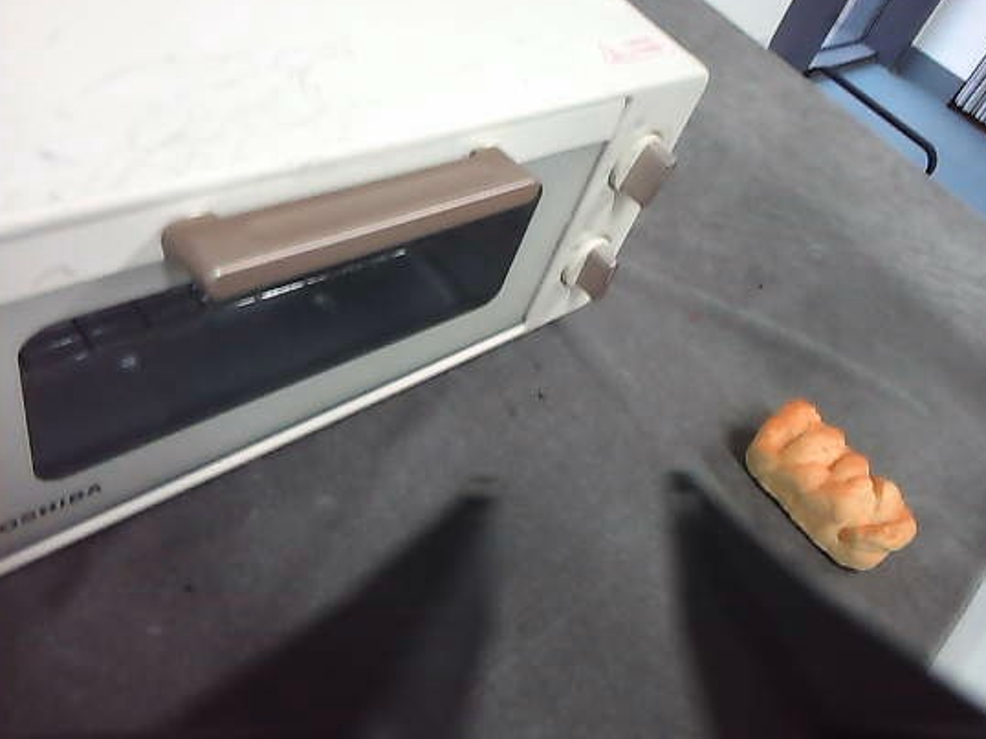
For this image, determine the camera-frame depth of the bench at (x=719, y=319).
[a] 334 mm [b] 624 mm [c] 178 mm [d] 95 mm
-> [b]
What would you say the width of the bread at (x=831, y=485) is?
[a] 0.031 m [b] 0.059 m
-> [b]
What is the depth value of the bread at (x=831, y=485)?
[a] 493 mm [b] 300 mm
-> [a]
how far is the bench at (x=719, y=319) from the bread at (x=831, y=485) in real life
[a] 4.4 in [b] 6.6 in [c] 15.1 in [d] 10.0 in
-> [b]
